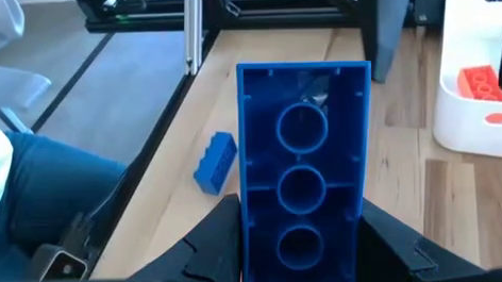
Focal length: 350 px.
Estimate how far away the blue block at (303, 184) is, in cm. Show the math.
Actual size ≈ 3.1 cm
Endpoints: (241, 186), (362, 183)
Apparent size = sqrt((362 - 241)^2 + (186 - 183)^2) = 121 px
Distance = focal length * actual size / apparent size = 350 * 3.1 / 121 = 9.0 cm
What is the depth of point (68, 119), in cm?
185.5
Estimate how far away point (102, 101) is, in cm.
188.6
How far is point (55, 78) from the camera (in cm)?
214.2
